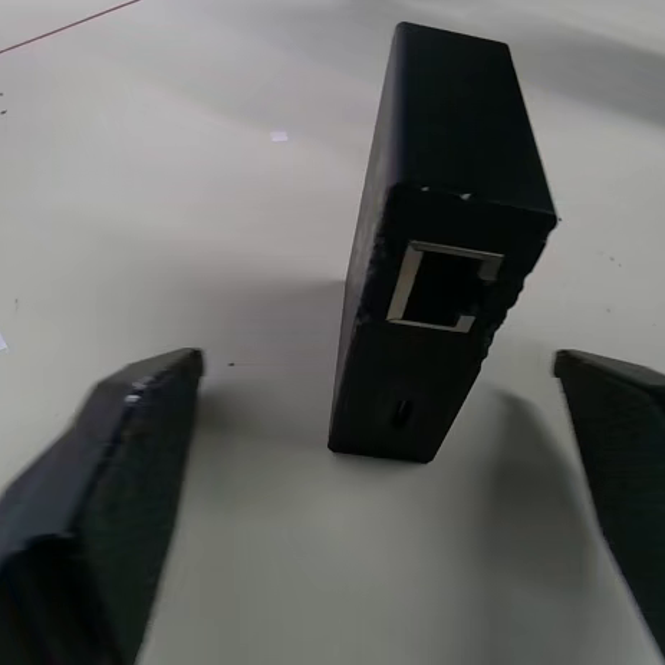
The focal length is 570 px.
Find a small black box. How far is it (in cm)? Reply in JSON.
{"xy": [457, 211], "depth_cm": 6.5}
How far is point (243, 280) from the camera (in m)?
0.120
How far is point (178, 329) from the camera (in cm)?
11.0
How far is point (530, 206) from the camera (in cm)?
6.4
